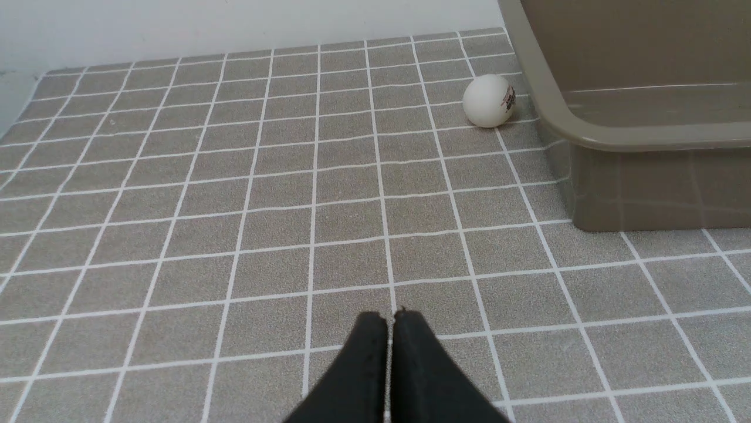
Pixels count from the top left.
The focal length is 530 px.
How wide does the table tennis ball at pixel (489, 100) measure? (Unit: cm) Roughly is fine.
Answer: I'd estimate 4 cm.
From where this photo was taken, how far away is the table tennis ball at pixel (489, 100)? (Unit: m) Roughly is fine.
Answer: 0.40 m from the camera.
